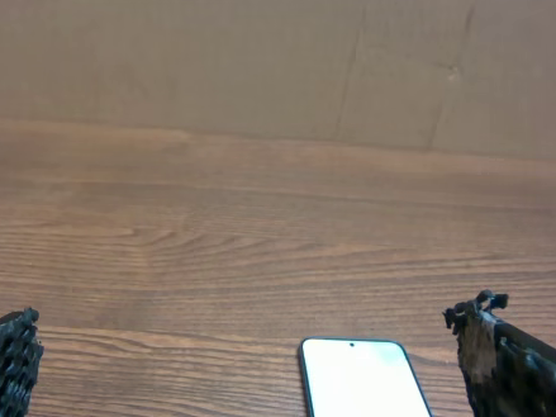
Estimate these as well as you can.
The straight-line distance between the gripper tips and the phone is 0.21 metres.
